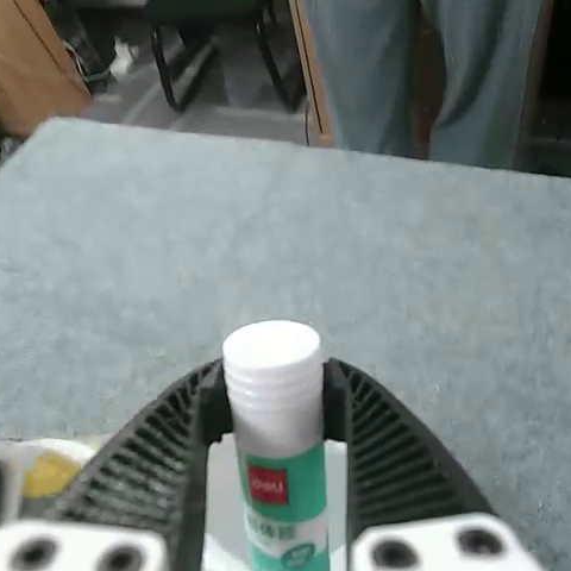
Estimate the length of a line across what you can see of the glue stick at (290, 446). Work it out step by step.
Actual size ≈ 1.9 cm
Edges: (238, 448), (322, 445)
Apparent size = √((322 - 238)² + (448 - 445)²) = 84 px
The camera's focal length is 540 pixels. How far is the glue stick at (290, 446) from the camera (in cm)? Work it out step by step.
Distance from the camera = focal length · actual size / apparent size = 540 · 1.9 / 84 = 12.2 cm
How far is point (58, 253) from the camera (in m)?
0.564
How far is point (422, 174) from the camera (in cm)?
52.9
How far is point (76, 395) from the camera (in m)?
0.457
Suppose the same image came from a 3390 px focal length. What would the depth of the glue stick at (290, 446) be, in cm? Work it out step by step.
Distance from the camera = focal length · actual size / apparent size = 3390 · 1.9 / 84 = 76.7 cm
